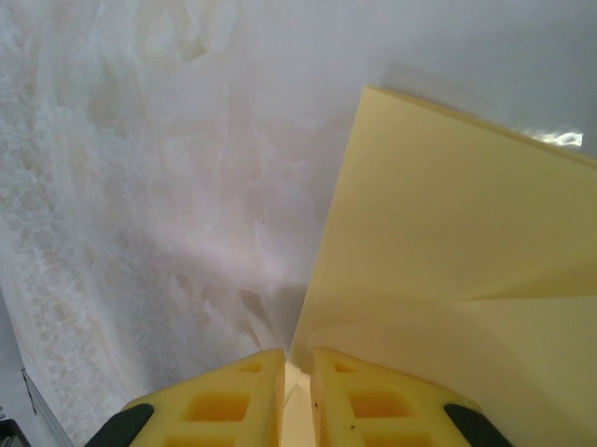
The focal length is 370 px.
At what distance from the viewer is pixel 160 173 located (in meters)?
0.120

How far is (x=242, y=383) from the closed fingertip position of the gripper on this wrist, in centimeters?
2.5

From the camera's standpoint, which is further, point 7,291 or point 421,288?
point 7,291

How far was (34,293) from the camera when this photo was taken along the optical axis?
316 mm

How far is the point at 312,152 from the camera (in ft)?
0.252

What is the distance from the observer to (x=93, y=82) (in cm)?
13.7

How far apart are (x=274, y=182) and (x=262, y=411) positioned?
49 millimetres

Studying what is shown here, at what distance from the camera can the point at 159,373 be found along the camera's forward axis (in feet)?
0.547

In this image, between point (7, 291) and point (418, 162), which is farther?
point (7, 291)

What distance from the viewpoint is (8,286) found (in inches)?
15.95

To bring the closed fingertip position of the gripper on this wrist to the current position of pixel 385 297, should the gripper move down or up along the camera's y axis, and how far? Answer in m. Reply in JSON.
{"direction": "up", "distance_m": 0.022}

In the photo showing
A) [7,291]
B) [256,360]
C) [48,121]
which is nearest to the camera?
[256,360]

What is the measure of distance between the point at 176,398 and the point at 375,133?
0.195 ft

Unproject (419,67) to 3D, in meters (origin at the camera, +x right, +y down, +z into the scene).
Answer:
(0.019, -0.026, 0.058)

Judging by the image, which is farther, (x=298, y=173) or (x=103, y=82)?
(x=103, y=82)

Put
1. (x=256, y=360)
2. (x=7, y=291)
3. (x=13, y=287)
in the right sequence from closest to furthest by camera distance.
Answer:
(x=256, y=360) → (x=13, y=287) → (x=7, y=291)

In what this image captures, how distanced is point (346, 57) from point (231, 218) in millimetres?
52

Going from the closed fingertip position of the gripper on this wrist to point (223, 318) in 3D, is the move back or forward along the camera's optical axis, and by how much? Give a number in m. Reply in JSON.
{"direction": "forward", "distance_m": 0.024}

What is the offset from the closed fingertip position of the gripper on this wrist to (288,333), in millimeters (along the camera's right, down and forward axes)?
(-3, -7, 4)

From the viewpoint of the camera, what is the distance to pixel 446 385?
68 mm

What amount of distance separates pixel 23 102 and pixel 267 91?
192 millimetres

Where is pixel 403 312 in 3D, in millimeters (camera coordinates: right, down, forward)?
(20, 16, 70)

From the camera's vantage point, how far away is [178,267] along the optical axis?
0.421 feet

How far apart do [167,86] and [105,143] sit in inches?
2.12

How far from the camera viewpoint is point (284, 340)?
0.099m

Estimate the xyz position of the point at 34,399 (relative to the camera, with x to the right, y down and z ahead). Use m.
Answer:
(-0.371, 0.242, 0.508)
